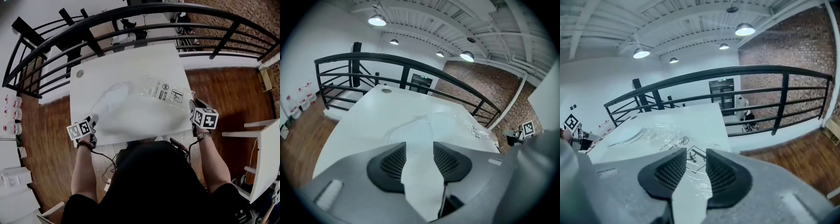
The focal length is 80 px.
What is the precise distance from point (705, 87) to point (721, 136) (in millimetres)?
5994

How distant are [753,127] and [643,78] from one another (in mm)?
6539

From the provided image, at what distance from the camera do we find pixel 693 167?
0.596 feet

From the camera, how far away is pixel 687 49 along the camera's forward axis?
15.318ft

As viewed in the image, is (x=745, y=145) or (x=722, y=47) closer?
(x=745, y=145)

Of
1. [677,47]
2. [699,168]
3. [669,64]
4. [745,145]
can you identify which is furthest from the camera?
[669,64]

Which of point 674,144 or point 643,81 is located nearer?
point 674,144

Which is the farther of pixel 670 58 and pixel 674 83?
pixel 670 58

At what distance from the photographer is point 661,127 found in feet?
1.255

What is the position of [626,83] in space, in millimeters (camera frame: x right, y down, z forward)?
(-3079, -1201, 2443)

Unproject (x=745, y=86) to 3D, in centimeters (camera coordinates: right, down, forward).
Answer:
(319.4, -178.1, 501.2)

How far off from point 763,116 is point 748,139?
3.509 metres

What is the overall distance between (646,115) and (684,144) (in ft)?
1.644

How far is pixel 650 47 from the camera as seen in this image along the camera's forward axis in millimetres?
3091

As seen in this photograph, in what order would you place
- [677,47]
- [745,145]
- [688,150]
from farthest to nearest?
[677,47] → [745,145] → [688,150]

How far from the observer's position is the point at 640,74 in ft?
10.248

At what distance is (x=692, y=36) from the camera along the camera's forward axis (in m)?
3.045

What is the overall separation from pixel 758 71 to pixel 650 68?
17.085 feet

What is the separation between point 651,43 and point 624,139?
4733 millimetres

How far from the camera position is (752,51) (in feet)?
10.063

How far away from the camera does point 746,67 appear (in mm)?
571

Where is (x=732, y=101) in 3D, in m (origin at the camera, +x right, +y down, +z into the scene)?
(2.746, -0.910, 6.354)

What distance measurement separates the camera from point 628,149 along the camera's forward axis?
255 millimetres
